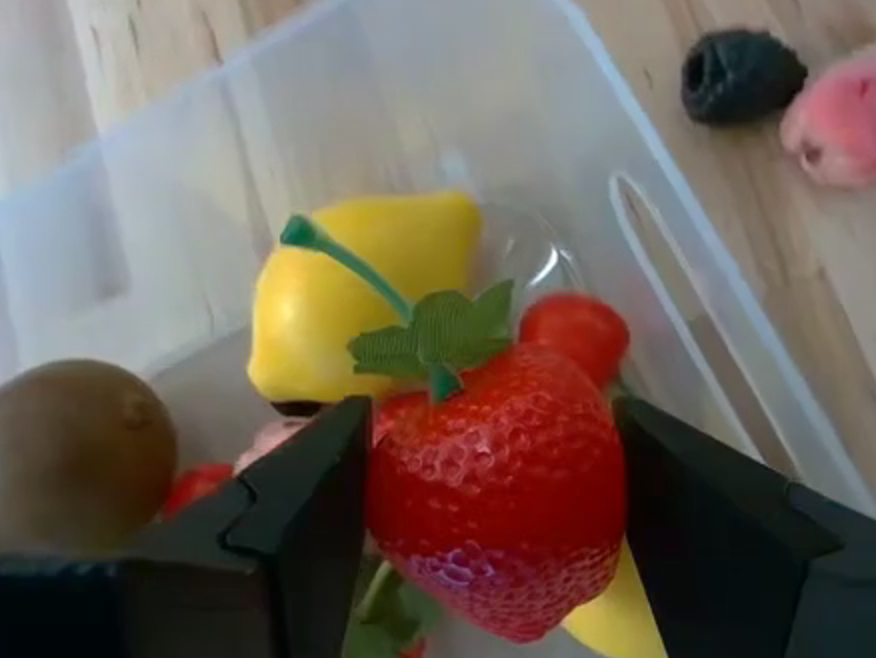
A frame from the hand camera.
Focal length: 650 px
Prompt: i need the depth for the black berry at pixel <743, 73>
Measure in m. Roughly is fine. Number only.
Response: 0.14

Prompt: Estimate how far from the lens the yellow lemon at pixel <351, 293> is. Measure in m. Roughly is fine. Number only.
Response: 0.13

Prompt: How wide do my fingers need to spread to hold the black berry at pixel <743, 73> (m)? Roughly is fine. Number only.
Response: 0.03

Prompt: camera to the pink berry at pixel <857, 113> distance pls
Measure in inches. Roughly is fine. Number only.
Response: 6

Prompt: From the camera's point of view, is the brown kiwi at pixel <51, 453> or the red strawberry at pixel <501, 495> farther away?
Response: brown kiwi

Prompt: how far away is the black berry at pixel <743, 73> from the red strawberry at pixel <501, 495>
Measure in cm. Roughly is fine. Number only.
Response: 11

